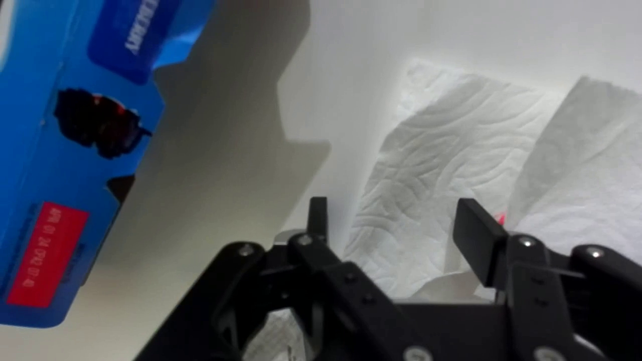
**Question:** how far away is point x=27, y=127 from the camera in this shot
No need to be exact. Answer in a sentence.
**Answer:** Along the camera's viewing axis, point x=27, y=127 is 105 millimeters out.

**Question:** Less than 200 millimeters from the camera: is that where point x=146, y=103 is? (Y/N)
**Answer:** Y

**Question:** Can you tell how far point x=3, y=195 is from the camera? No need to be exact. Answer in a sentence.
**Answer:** The distance from the camera to point x=3, y=195 comes out to 114 millimeters.

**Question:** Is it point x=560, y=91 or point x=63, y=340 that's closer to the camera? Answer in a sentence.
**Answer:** Depth-wise, of point x=560, y=91 and point x=63, y=340, the nearer is point x=560, y=91.

